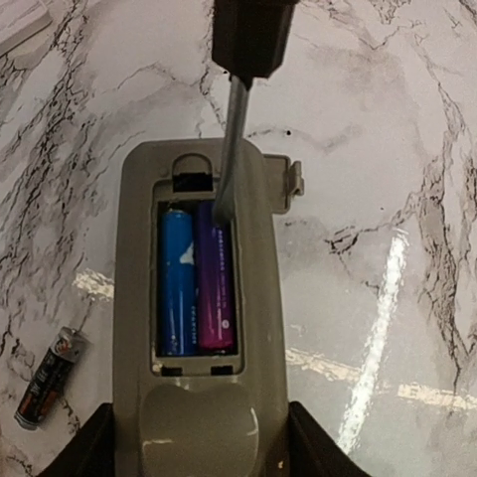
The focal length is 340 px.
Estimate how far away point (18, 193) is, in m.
0.138
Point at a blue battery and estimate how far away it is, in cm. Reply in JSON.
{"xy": [177, 290], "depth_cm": 9.1}
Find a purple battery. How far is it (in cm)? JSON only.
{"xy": [215, 305], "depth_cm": 8.8}
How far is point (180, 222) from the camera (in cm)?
9.8
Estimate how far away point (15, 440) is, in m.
0.105
